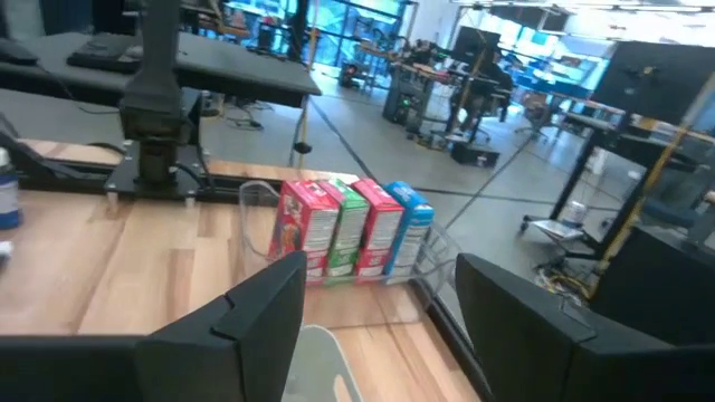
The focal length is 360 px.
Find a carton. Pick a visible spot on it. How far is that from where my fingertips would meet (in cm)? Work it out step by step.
Where the fingertips would meet: at (390, 264), depth ~ 10.9 cm
Carton: at (385, 208), depth ~ 44.9 cm
Ahead = object depth - fingertip depth = 44.9 - 10.9 = 34.0 cm
Right of the fingertips ~ 2.8 cm
Down from the fingertips ~ -1.2 cm
Total distance = sqrt(ahead**2 + right**2 + down**2) = sqrt(34.0**2 + 2.8**2 + (-1.2)**2) = 34.1 cm
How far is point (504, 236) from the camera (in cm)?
275.6
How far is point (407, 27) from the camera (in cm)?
486.1
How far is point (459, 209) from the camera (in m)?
3.00
